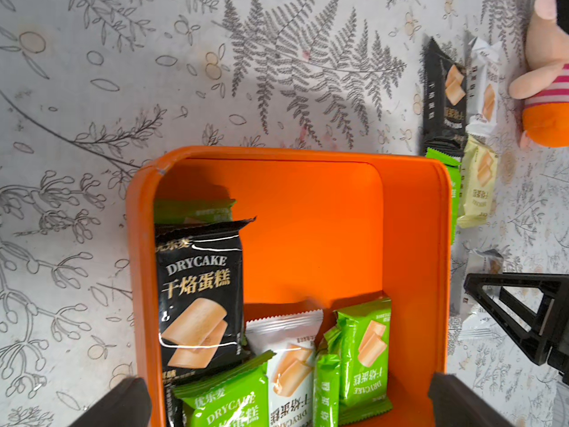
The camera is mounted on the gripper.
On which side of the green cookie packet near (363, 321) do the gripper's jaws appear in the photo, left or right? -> left
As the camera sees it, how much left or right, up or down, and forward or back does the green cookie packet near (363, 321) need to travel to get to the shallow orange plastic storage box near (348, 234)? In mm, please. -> left 9, up 59, forward 8
